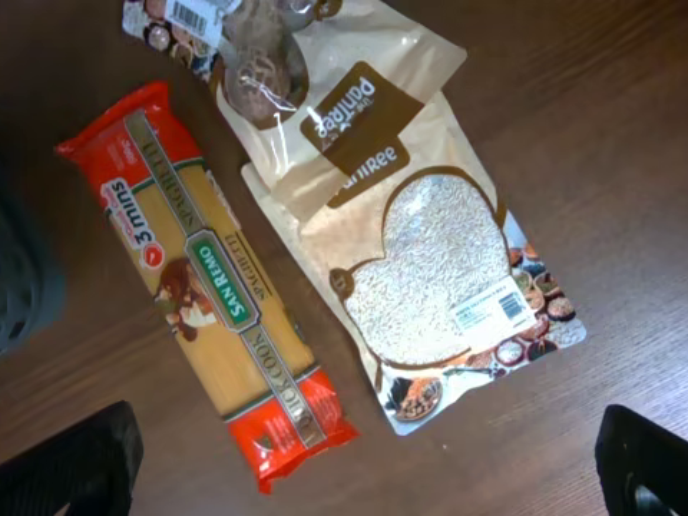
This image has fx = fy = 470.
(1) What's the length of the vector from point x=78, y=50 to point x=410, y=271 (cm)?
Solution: About 32.8 cm
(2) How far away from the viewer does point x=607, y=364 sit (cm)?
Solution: About 32.8 cm
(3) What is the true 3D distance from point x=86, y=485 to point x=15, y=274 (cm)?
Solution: About 32.7 cm
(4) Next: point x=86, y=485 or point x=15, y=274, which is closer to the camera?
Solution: Point x=86, y=485
